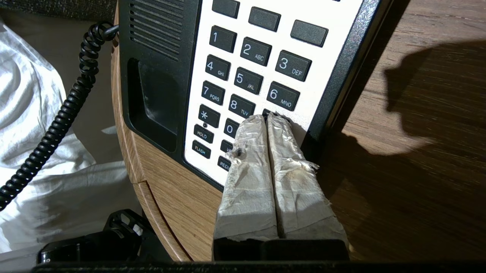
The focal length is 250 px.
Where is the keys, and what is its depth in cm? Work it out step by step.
Position in the image: (243, 81)
Edges: (235, 75), (261, 86)
Size in the image = sqrt((261 - 235)^2 + (86 - 75)^2) = 28 px
Actual size ≈ 1.5 cm
Depth = focal length * actual size / size in the image = 250 * 1.5 / 28 = 13.4 cm
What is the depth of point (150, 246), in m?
0.54
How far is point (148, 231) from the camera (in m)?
0.55
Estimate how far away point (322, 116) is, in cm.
11.0
